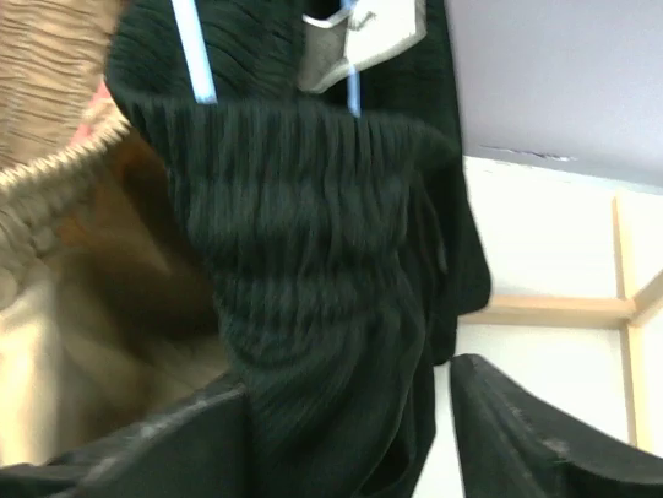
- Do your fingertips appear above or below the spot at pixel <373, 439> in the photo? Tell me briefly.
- The fingertips appear above the spot at pixel <373, 439> in the photo.
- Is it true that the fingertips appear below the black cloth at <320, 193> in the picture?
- Yes.
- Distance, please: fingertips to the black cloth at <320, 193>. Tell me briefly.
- Around 6.4 centimetres to the black cloth at <320, 193>.
